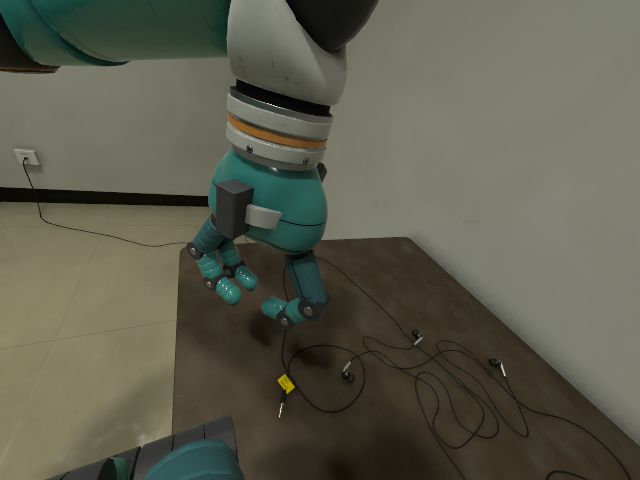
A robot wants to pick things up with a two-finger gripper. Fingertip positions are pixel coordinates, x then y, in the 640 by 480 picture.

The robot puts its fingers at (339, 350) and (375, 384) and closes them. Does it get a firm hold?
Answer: No

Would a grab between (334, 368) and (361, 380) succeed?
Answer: Yes

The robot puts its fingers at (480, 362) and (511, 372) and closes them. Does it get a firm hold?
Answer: Yes

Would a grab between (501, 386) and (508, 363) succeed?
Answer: No

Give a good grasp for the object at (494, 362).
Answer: [[479, 361], [512, 373]]

